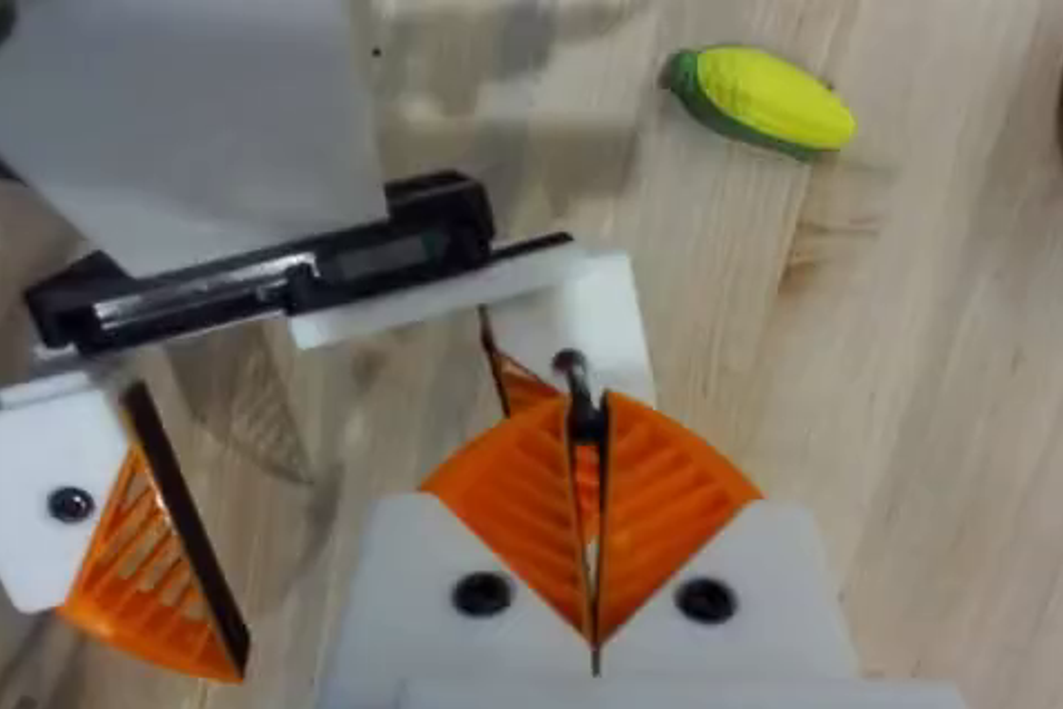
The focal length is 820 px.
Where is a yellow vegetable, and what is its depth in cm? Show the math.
Location: (763, 101)
Endpoints: (665, 63), (855, 134)
Size in the image = sqrt((855 - 665)^2 + (134 - 63)^2) = 203 px
Real size: about 9.2 cm
Distance = focal length * real size / size in the image = 820 * 9.2 / 203 = 37.2 cm
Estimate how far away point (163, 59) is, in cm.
11.1
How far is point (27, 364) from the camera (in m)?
0.362
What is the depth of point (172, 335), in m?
0.191
